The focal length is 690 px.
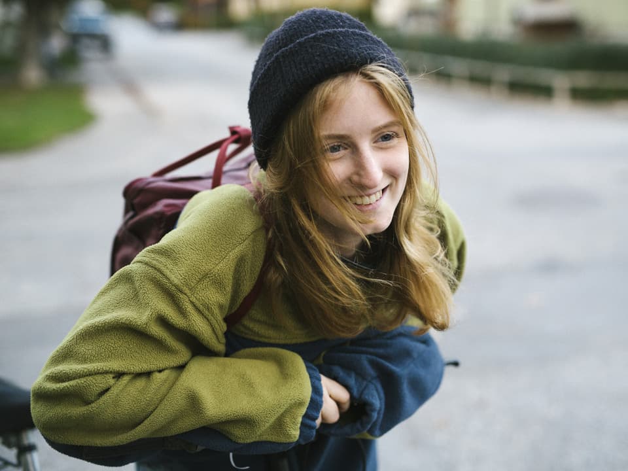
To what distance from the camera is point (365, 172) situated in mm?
1440

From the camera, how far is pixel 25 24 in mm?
18312

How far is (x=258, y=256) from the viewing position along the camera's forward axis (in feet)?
4.83

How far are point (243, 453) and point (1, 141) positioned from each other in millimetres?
10214

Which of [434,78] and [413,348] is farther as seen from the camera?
[434,78]

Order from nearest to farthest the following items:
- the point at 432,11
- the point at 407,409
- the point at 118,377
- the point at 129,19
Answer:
1. the point at 118,377
2. the point at 407,409
3. the point at 432,11
4. the point at 129,19

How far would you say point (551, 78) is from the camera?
1519 cm

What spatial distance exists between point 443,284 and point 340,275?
12.4 inches

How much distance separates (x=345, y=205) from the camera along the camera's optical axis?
146 cm

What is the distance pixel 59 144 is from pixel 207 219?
10.1 meters

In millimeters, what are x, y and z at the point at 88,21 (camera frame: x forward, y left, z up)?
(32031, 10445, 9929)

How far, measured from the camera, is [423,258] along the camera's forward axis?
1625 millimetres

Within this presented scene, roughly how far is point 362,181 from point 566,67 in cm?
1531

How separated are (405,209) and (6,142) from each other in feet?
33.0

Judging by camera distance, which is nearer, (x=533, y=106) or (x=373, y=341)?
(x=373, y=341)

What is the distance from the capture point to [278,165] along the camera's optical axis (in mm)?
1502

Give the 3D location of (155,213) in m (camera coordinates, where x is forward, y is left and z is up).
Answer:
(1.67, 0.38, 0.05)

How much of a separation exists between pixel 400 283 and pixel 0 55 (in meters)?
26.9

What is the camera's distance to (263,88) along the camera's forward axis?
1440 millimetres

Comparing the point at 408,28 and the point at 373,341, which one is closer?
the point at 373,341

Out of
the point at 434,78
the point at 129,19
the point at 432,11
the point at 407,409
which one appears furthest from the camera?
the point at 129,19

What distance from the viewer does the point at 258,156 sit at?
155 cm

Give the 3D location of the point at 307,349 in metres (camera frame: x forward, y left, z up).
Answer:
(1.59, 0.01, -0.26)
